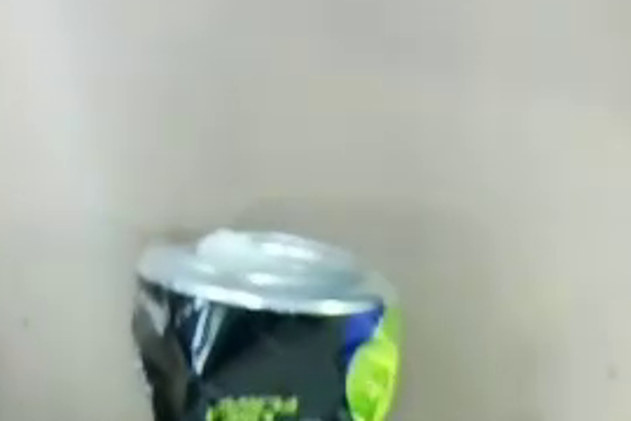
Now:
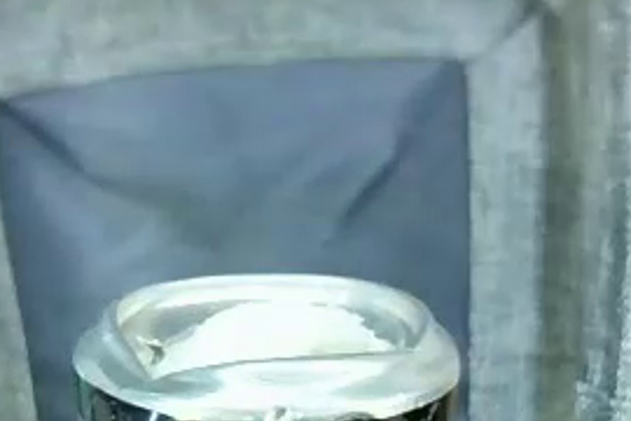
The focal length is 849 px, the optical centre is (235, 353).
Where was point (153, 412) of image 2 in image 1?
moved
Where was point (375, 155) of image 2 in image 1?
out of view
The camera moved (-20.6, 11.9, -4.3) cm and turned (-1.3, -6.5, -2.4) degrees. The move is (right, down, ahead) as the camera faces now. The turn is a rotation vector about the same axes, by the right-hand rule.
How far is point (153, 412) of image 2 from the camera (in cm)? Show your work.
Match in image 1: it moved, so can't triangulate
Depth by eye ≈ 10.7 cm
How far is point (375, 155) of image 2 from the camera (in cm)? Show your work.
Match in image 1: out of view, so can't triangulate
Depth by eye ≈ 27.3 cm
